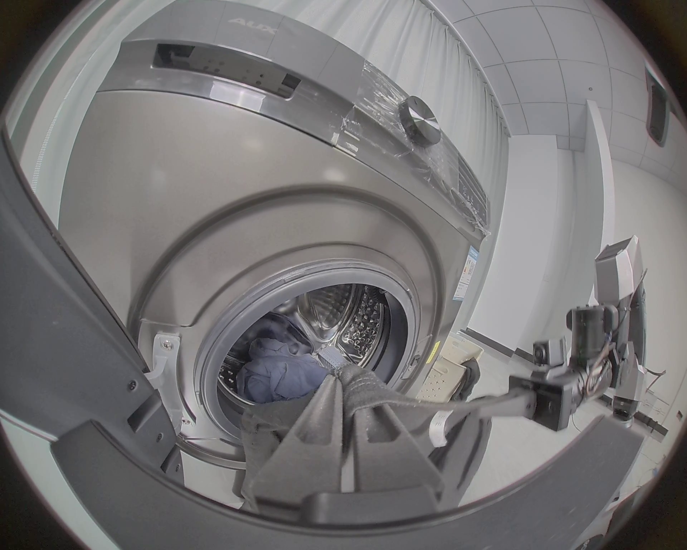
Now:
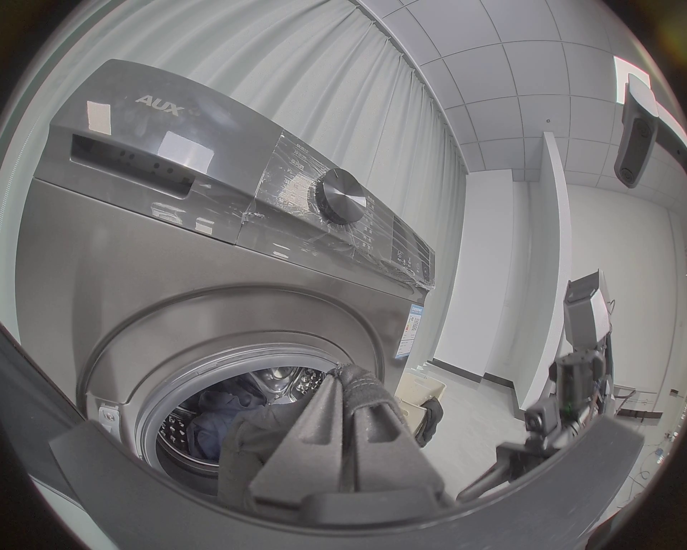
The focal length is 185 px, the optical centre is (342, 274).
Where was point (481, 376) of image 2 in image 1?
[513, 351]
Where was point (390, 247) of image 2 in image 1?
[457, 180]
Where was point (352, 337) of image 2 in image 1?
[421, 266]
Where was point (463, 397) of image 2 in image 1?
[494, 369]
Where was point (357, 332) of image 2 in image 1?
[426, 261]
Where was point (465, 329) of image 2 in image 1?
[502, 301]
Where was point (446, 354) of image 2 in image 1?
[480, 324]
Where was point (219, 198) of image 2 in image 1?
[321, 102]
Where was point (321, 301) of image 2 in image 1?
[400, 220]
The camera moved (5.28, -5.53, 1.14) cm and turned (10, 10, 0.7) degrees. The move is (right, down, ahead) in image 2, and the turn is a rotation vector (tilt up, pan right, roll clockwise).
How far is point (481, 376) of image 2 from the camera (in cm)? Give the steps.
Match in image 1: (513, 351)
Lens distortion: too large to triangulate
Depth by eye ~ 171.2 cm
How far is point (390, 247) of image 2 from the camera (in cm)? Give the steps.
Match in image 1: (457, 180)
Lens distortion: too large to triangulate
Depth by eye ~ 25.6 cm
